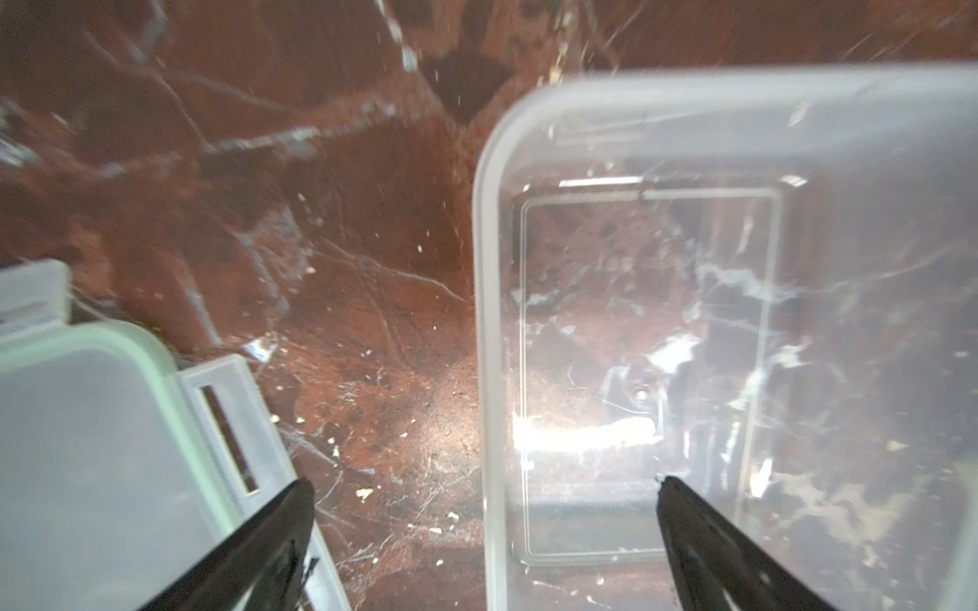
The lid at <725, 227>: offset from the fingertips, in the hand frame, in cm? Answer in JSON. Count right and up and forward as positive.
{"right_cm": 9.6, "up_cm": 5.2, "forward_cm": 7.2}
